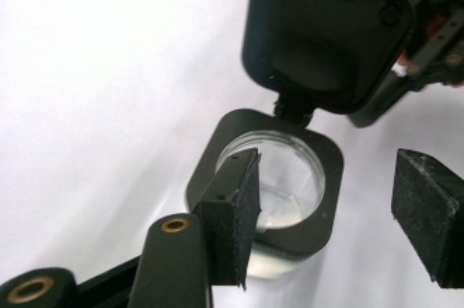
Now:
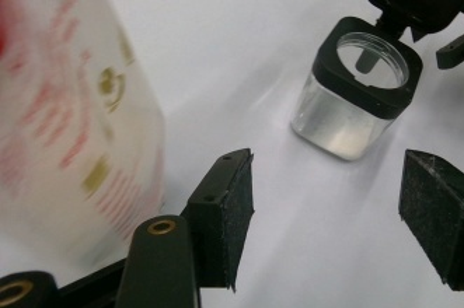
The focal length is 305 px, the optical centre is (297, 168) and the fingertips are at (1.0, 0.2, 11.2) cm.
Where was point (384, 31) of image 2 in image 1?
[286, 120]
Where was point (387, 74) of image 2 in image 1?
[302, 181]
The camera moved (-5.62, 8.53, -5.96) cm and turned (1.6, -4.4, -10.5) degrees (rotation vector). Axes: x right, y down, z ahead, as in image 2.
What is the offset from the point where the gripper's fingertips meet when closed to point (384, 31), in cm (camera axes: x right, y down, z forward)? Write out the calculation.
Match in image 1: (286, 120)
Lens distortion: small
With the camera's turn undone = (286, 120) rotated by (-1.6, 4.4, 10.5) degrees = (317, 130)
Disparity in y = 130 - 31 = 99 px
Pixels from centre = 130 - 168 = -38 px
Depth = (focal length * move down - pixels from centre * move ahead) / disparity = (305 * 8.53 - (-38) * (-5.96)) / 99 = (2601.65 - 226.48) / 99 = 2375.17 / 99 = 24.0 cm
Right of the camera = (x - centre x) * depth / focal length = (384 - 297) * 24.0 / 305 = 6.8 cm
Down from the camera = (y - centre y) * depth / focal length = (31 - 168) * 24.0 / 305 = -10.8 cm
From the fingertips = (right, down, depth) - fingertips = (6.8, -10.8, 24.0) - (1.0, 0.2, 11.2) = (5.8, -11.0, 12.8) cm
Would closing now pinch that exact spot? no
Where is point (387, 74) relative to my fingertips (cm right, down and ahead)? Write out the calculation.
Match in image 1: (302, 181)
Lens distortion: small
With the camera's turn undone = (302, 181) rotated by (-1.6, 4.4, 10.5) degrees = (322, 192)
Disparity in y = 192 - 74 = 118 px
Pixels from centre = 192 - 168 = 24 px
Depth = (focal length * move down - pixels from centre * move ahead) / disparity = (305 * 8.53 - 24 * (-5.96)) / 118 = (2601.65 - (-143.04)) / 118 = 2744.69 / 118 = 23.3 cm
Right of the camera = (x - centre x) * depth / focal length = (387 - 297) * 23.3 / 305 = 6.9 cm
Down from the camera = (y - centre y) * depth / focal length = (74 - 168) * 23.3 / 305 = -7.2 cm
From the fingertips = (right, down, depth) - fingertips = (6.9, -7.2, 23.3) - (1.0, 0.2, 11.2) = (5.9, -7.4, 12.1) cm
Would closing now pinch that exact spot? no
